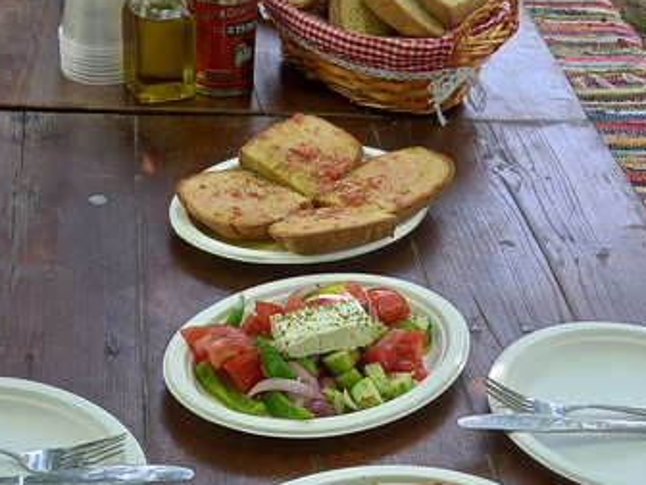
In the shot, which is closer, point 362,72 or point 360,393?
point 360,393

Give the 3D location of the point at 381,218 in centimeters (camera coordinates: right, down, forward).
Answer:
(8, -3, 164)

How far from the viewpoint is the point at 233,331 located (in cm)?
140

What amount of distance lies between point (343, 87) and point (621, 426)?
0.89 m

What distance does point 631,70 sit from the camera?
312 centimetres

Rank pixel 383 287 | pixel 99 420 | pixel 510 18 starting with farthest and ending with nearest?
1. pixel 510 18
2. pixel 383 287
3. pixel 99 420

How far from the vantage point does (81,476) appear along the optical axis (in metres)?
1.22

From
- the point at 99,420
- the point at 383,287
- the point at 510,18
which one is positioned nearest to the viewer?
the point at 99,420

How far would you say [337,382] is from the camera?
139cm

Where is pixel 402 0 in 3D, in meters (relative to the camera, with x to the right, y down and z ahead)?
(0.14, -0.42, 2.06)

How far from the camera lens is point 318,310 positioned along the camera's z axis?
141 centimetres

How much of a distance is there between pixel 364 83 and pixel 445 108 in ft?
0.51

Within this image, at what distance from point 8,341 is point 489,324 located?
61cm

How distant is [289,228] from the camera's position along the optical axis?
1624mm

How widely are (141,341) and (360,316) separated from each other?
0.91 feet

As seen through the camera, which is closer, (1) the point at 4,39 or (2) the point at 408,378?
(2) the point at 408,378

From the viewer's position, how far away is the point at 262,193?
67.3 inches

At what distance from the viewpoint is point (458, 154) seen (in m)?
1.95

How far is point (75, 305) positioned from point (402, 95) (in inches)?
29.0

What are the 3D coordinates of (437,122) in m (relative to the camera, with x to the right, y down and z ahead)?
(0.20, -0.21, 2.05)

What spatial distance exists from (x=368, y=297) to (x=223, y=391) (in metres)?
0.22

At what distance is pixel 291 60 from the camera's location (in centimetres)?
211

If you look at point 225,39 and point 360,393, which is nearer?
point 360,393
